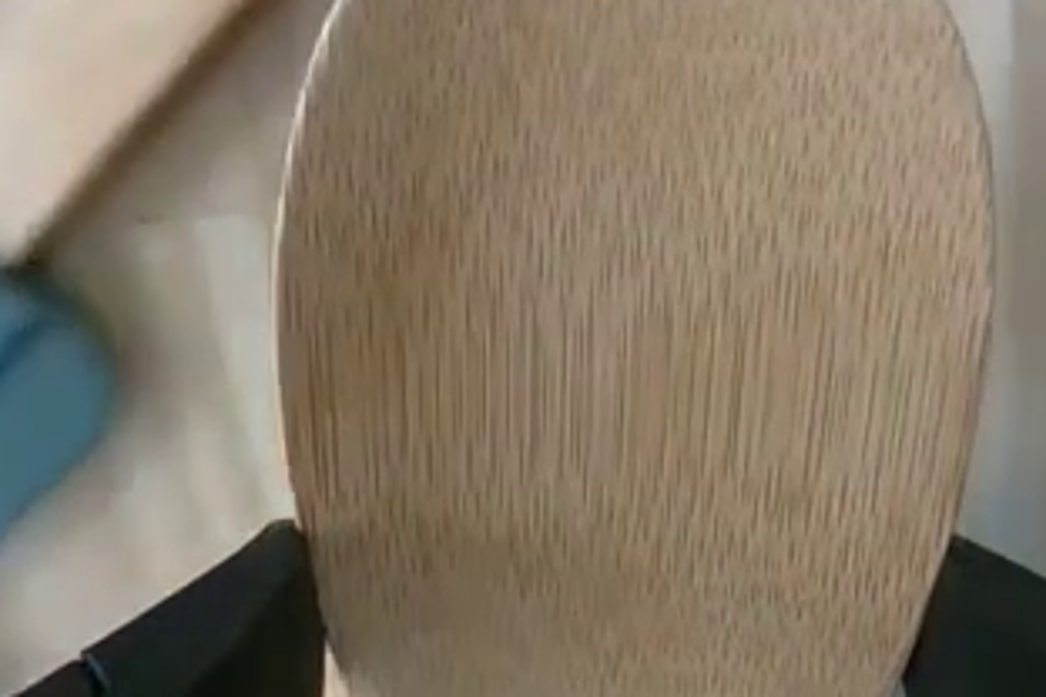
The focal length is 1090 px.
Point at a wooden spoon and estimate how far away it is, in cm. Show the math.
Position in the image: (631, 370)
Edge pixels: (283, 400), (980, 400)
Size in the image = 980 - 283 = 697 px
True size ≈ 5.5 cm
Distance = focal length * true size / size in the image = 1090 * 5.5 / 697 = 8.6 cm
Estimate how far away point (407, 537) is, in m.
0.091
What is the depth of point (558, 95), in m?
0.079
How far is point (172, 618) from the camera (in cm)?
8.4
